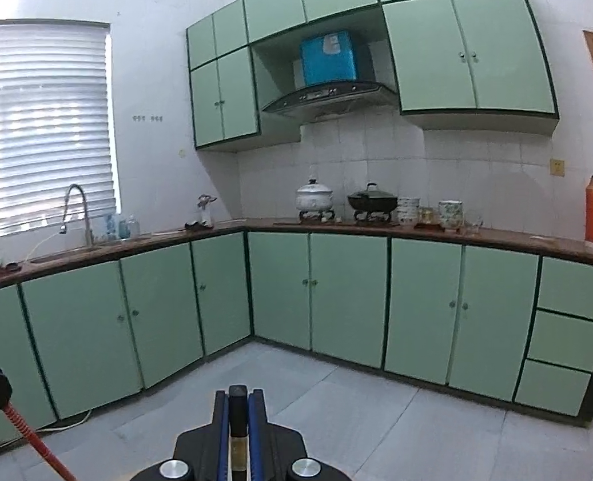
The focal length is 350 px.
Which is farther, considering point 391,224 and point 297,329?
point 297,329

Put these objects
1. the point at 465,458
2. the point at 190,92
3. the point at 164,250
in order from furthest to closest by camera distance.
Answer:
the point at 190,92 → the point at 164,250 → the point at 465,458

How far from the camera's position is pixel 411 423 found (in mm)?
1347

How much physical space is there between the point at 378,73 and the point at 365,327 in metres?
1.61

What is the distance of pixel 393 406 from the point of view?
1.50m

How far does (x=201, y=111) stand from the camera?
245.2 centimetres

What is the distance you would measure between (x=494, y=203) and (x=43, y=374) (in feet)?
8.17

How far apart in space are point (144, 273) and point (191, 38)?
1961 mm

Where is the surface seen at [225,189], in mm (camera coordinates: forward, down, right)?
(2814, -427, -565)

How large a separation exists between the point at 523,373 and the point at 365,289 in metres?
0.93

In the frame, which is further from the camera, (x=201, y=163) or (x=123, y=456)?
(x=201, y=163)

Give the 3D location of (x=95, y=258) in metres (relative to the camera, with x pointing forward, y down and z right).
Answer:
(1.395, 0.052, -0.898)

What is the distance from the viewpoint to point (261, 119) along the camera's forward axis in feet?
7.15

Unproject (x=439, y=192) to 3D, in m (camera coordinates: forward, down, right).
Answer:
(2.009, -0.317, 0.872)

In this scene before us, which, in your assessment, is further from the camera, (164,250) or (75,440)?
(164,250)

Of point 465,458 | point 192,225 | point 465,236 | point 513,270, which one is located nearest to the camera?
point 465,458

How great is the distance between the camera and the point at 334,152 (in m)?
2.40

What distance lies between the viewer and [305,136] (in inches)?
99.30

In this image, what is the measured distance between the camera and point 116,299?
1.47 meters

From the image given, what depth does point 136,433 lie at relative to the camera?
4.124ft

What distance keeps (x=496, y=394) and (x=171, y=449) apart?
5.013 feet

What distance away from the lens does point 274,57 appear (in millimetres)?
2282

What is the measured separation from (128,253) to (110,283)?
17.5 cm
